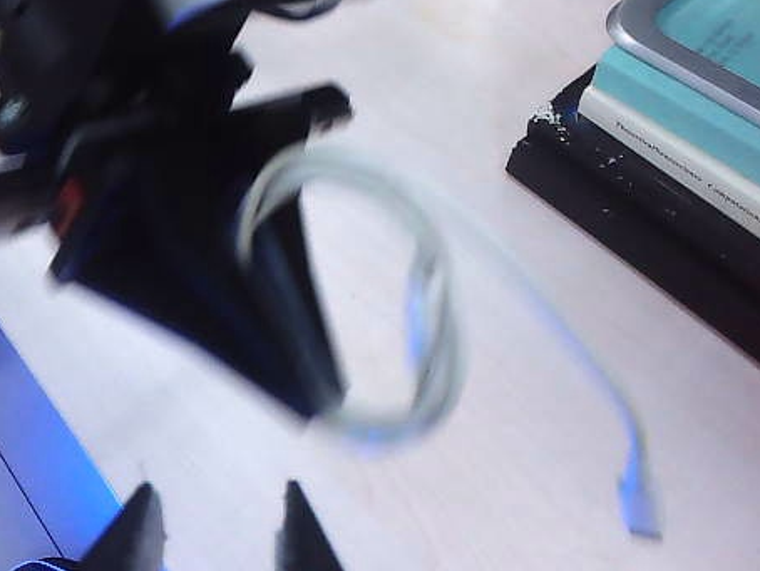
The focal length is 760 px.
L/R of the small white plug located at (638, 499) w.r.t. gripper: Right
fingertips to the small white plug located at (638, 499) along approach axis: 0.196 m
